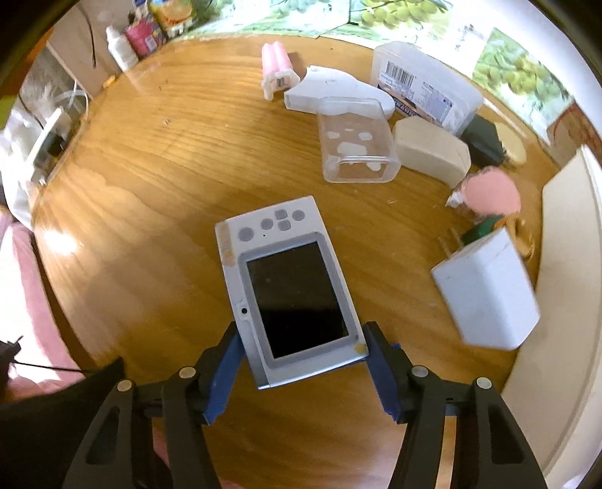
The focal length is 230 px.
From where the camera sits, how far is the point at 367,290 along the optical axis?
0.442ft

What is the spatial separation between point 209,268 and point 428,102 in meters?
0.238

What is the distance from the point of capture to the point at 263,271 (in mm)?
109

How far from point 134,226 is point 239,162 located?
10.2cm

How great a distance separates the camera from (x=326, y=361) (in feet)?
0.322

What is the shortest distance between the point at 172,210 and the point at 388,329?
0.172m

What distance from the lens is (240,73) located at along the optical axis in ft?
0.640

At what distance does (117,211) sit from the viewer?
6.18 inches

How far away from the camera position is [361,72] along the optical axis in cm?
18.8

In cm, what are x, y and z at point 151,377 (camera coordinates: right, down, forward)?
(-11.0, 8.0, 12.5)

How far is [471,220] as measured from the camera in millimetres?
142

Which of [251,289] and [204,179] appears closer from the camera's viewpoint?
[251,289]

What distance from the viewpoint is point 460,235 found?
14.1 centimetres

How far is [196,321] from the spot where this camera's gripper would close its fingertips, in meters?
0.070

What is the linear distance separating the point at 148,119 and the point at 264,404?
0.311 meters

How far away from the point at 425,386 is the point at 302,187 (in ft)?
0.448

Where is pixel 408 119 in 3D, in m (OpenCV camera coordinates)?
(0.084, -0.119, 0.148)

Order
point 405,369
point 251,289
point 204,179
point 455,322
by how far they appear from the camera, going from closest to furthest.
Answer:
point 405,369, point 251,289, point 455,322, point 204,179

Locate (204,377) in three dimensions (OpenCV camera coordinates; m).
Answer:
(-0.037, 0.041, 0.073)

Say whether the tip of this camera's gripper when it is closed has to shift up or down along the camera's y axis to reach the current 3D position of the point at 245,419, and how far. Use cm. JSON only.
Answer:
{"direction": "down", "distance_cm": 6.0}

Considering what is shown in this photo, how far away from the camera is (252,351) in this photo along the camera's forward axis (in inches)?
3.90

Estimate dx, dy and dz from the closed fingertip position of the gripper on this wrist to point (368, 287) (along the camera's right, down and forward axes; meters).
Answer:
(0.037, -0.023, 0.006)

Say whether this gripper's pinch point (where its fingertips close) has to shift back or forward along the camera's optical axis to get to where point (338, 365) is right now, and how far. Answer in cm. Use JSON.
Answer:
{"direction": "back", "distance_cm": 3.1}

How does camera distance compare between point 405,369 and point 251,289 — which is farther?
point 251,289

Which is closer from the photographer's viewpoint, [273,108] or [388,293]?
[388,293]

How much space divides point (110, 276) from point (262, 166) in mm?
155

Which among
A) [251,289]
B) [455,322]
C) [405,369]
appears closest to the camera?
[405,369]
